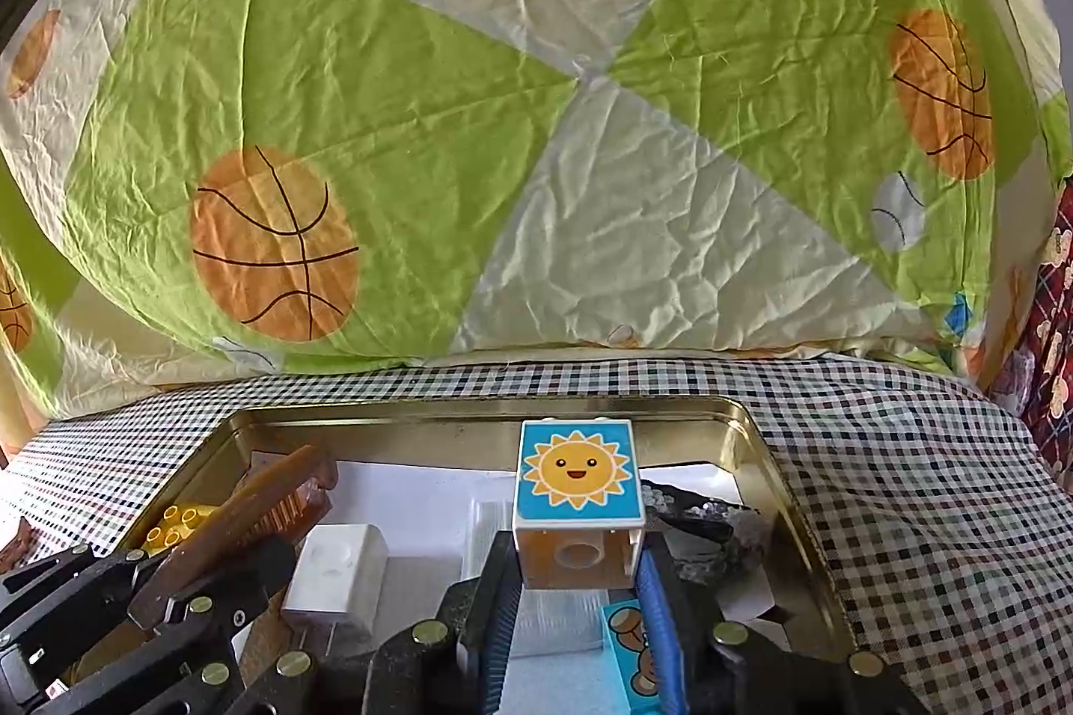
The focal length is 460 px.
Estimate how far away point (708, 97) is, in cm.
23.4
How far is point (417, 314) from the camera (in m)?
0.306
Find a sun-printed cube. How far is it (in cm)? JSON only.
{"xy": [580, 510], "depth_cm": 10.8}
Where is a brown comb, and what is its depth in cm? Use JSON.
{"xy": [280, 499], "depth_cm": 13.2}
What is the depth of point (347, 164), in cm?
24.1
